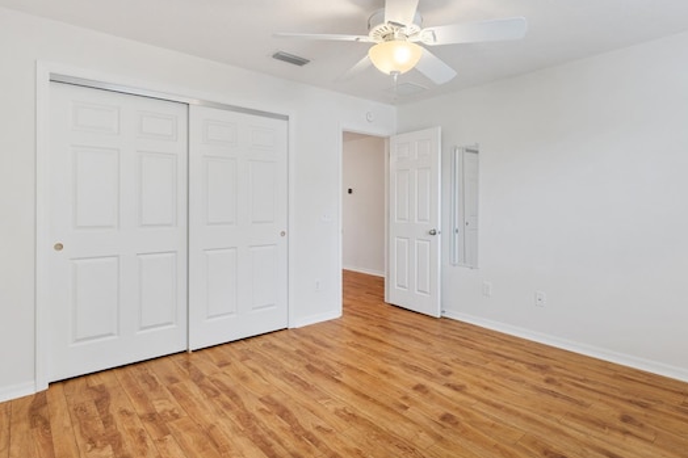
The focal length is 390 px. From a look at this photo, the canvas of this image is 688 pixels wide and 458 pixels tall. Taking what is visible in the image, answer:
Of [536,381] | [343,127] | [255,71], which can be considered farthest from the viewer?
[343,127]

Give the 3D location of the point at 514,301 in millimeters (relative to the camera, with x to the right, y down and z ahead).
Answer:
(1616, 680, 3649)

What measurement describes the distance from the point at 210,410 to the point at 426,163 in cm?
310

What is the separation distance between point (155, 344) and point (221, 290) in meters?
0.64

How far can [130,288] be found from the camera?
3.03m

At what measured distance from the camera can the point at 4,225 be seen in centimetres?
250

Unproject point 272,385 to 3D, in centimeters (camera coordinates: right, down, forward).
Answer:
(-48, 106, 270)

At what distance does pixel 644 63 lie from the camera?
2.75 meters

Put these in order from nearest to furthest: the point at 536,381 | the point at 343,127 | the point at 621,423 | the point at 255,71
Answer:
the point at 621,423 → the point at 536,381 → the point at 255,71 → the point at 343,127

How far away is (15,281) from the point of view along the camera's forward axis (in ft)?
8.36

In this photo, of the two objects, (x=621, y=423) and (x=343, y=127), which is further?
(x=343, y=127)

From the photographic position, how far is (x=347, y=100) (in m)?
4.18

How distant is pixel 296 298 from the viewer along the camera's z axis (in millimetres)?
3935

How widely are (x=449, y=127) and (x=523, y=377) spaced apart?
8.39ft

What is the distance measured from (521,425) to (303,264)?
7.87ft

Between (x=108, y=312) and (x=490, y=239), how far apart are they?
336cm

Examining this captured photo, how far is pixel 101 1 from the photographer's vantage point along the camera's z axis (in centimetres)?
233

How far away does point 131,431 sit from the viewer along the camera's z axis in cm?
219

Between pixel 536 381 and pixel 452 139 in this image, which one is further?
pixel 452 139

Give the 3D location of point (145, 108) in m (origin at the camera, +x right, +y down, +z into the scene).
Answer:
(-1.53, -0.94, 3.00)

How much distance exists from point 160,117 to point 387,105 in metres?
2.57

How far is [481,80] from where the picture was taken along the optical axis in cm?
366
